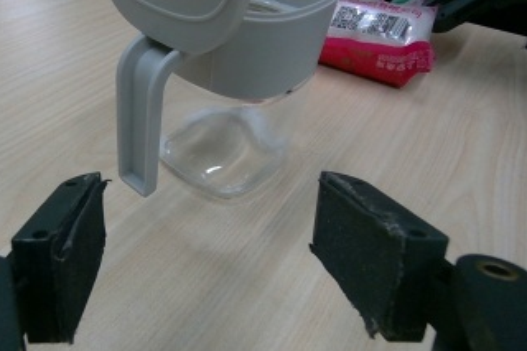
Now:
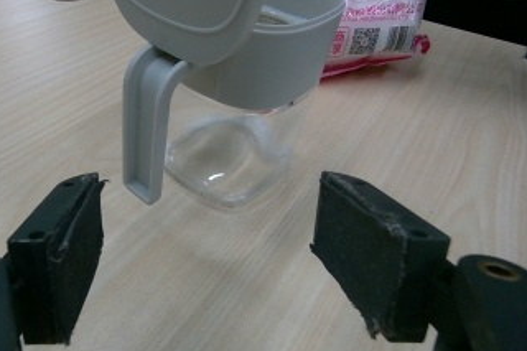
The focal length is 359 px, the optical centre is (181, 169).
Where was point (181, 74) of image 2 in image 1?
[174, 64]
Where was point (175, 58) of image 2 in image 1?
[167, 48]
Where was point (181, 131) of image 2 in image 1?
[178, 124]
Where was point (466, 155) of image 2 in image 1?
[465, 146]
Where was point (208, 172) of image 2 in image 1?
[205, 165]
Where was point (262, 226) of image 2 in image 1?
[259, 218]
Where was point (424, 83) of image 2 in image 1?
[423, 74]
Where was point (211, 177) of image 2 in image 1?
[208, 170]
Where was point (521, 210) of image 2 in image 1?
[519, 199]
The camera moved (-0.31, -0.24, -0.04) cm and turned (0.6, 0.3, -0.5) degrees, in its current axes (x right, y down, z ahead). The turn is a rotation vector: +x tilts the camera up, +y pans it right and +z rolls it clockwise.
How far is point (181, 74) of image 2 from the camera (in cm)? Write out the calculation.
In image 1: (174, 64)
Lens distortion: small
Without the rotation = (174, 64) rotated by (-0.6, -0.3, 0.5) degrees = (173, 68)
Shift in x = 173 - 181 = -8 px, too small to triangulate
Depth by eye: about 13.7 cm
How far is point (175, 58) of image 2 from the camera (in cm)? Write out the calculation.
In image 1: (167, 48)
Lens distortion: small
Without the rotation = (167, 48) rotated by (-0.6, -0.3, 0.5) degrees = (166, 52)
Shift in x = 166 - 175 = -9 px, too small to triangulate
Depth by eye: about 14.0 cm
